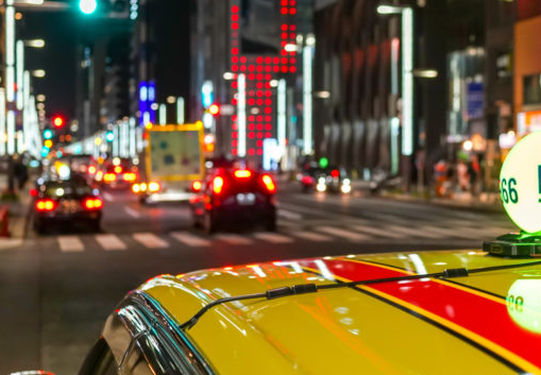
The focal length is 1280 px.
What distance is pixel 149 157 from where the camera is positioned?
48325mm

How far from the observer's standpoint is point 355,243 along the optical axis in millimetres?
26038

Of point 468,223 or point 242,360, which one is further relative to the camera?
point 468,223

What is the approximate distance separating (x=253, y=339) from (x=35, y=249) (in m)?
24.6

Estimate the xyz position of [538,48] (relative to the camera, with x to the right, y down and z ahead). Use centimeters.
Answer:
(1249, -648, 5891)

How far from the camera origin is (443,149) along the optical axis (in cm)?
7936

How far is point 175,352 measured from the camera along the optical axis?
7.71ft

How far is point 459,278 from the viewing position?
2.68m

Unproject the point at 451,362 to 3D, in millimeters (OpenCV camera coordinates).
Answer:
(269, 261, 1914)

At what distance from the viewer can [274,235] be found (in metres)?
29.7

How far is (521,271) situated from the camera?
110 inches

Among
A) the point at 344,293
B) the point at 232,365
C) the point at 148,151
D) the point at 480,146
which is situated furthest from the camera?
the point at 480,146

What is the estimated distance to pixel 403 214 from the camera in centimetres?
4140

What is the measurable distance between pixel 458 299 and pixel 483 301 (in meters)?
0.05

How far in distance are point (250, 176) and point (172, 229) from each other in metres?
3.09

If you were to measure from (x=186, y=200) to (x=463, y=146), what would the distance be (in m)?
19.5

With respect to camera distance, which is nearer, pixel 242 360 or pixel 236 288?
pixel 242 360

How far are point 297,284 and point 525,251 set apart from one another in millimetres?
633

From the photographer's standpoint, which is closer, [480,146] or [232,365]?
[232,365]

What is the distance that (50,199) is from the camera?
102 feet

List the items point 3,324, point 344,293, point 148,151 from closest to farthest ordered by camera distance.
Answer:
point 344,293 → point 3,324 → point 148,151

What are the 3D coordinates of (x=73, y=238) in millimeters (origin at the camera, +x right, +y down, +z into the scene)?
(-4477, 1153, 29684)

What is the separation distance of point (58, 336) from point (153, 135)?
35.9 m
